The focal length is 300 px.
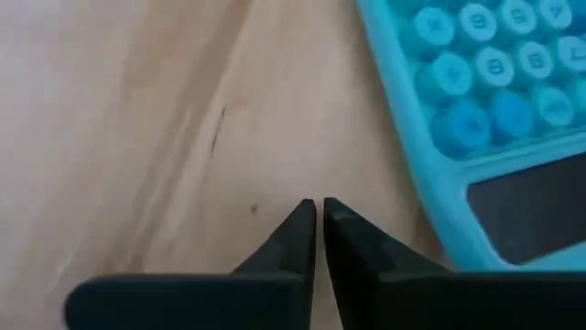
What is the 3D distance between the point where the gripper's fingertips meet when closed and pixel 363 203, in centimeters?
2.1

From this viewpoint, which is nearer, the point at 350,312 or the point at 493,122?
the point at 350,312

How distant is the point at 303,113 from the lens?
12.1 centimetres

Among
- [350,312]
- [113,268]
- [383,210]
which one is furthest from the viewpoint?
[383,210]

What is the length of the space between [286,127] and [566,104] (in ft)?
0.400

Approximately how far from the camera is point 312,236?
76 millimetres

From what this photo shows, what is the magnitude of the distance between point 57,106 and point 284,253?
100 mm

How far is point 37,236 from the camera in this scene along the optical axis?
97 millimetres

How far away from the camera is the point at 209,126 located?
114mm

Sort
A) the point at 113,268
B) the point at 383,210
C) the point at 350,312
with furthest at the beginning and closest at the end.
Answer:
the point at 383,210, the point at 113,268, the point at 350,312

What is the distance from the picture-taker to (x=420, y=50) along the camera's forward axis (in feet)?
0.409

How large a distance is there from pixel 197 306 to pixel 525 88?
0.158 meters

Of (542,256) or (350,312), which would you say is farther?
(542,256)

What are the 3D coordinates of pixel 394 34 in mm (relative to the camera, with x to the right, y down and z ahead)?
(41, -52, 119)

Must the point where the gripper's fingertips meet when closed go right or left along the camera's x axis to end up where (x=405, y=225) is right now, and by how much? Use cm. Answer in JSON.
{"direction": "right", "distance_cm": 3.5}

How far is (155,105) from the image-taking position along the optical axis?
0.112 meters

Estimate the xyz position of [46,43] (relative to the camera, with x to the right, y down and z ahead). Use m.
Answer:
(-0.091, -0.045, 0.109)

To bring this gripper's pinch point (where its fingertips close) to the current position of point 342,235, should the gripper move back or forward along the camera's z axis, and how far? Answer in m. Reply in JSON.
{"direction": "back", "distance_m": 0.032}

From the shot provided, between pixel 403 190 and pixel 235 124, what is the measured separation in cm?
7.3

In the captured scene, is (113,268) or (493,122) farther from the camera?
(493,122)

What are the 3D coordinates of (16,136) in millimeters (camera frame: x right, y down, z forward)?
(-95, -10, 102)

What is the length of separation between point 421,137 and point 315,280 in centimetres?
6.6

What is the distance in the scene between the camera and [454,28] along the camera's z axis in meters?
0.129

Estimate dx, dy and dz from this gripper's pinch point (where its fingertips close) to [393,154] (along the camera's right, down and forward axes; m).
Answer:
(0.032, -0.023, 0.016)

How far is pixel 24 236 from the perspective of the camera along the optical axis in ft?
0.317

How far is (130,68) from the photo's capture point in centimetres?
11.2
